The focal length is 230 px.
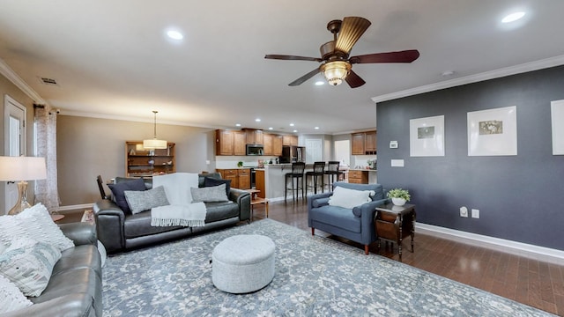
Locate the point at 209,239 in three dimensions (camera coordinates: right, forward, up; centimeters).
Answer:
(-112, 346, -124)

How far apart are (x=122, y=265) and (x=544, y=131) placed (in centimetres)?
544

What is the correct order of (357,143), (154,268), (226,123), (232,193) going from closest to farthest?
1. (154,268)
2. (232,193)
3. (226,123)
4. (357,143)

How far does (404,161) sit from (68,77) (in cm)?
551

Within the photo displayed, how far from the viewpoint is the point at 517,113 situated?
9.91ft

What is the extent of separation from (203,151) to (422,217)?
6.32 m

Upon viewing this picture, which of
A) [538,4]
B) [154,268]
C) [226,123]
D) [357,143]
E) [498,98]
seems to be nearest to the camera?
[538,4]

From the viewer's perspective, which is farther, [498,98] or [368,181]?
[368,181]

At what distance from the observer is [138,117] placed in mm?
6211

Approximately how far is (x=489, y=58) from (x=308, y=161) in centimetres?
758

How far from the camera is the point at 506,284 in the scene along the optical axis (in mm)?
2213

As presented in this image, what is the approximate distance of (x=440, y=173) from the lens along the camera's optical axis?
12.0 ft

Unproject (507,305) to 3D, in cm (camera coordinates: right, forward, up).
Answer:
(189, 189, -124)

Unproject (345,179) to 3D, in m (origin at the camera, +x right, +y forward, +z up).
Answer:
(2.64, 9.42, -0.87)

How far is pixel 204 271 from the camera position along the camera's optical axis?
97.9 inches

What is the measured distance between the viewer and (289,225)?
409 centimetres

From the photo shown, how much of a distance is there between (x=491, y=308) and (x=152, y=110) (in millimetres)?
6387

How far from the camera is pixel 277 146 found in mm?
9008

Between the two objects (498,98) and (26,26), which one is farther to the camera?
(498,98)

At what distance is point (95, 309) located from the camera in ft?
4.34

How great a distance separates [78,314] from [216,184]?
324 cm

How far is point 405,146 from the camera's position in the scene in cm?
407

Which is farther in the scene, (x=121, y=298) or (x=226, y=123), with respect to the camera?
(x=226, y=123)
